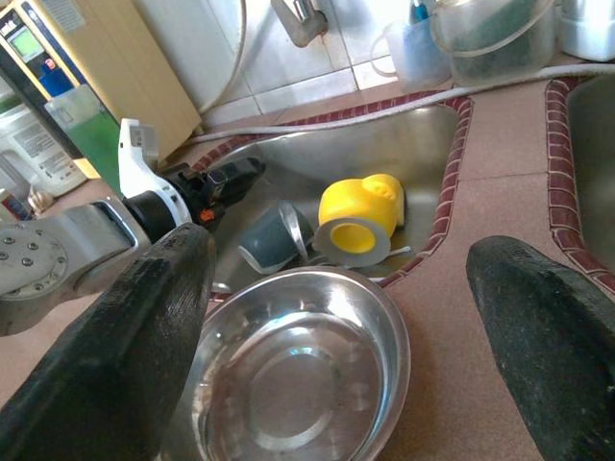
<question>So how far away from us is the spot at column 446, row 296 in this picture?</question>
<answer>From where the picture was taken, the spot at column 446, row 296 is about 23.1 cm away.</answer>
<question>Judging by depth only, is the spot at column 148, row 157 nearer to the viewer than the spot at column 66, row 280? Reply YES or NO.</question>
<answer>NO.</answer>
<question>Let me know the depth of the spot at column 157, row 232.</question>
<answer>Seen from the camera, the spot at column 157, row 232 lies at a depth of 29.4 cm.</answer>
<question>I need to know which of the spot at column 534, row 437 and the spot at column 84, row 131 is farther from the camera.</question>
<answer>Out of the spot at column 534, row 437 and the spot at column 84, row 131, the one further from the camera is the spot at column 84, row 131.</answer>
